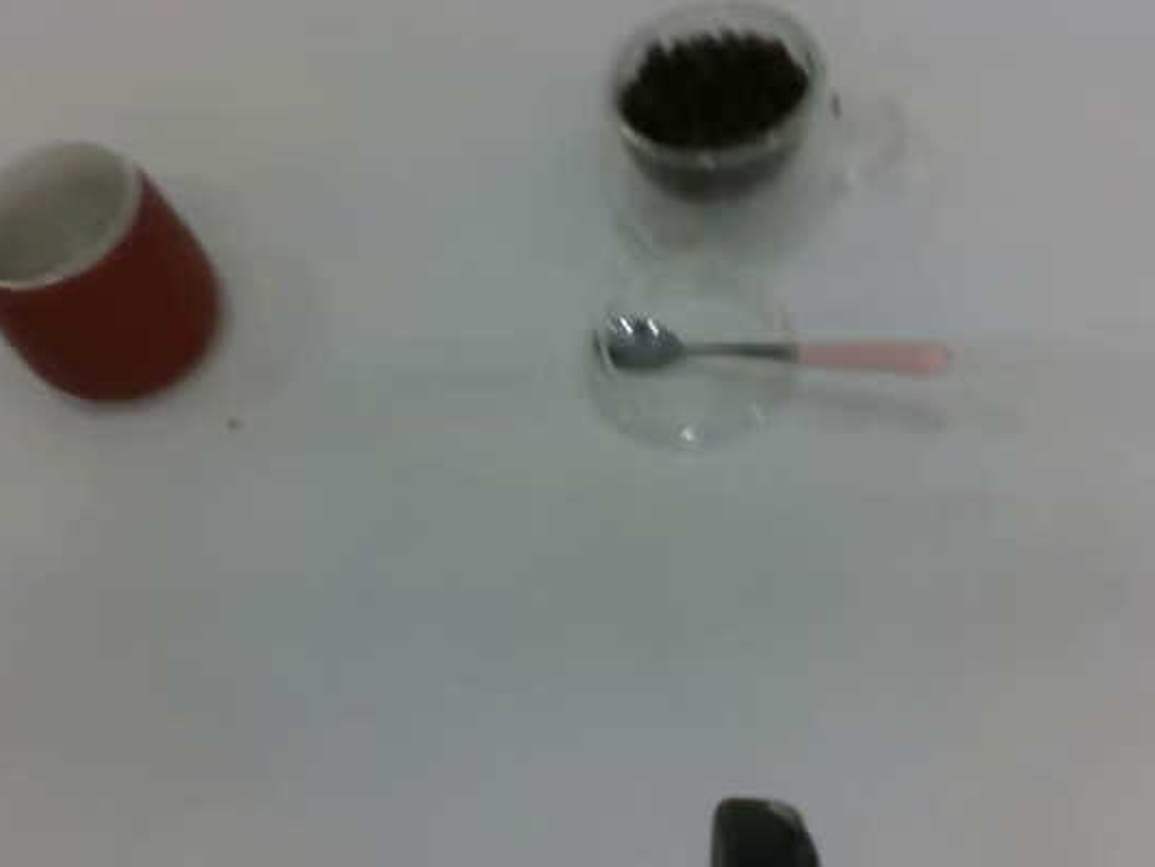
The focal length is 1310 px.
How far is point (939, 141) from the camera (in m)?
0.603
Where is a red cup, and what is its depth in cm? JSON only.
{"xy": [70, 248], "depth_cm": 56.4}
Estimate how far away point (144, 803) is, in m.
0.522
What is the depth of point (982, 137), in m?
0.600
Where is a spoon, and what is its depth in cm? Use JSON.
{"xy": [640, 345], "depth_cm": 57.6}
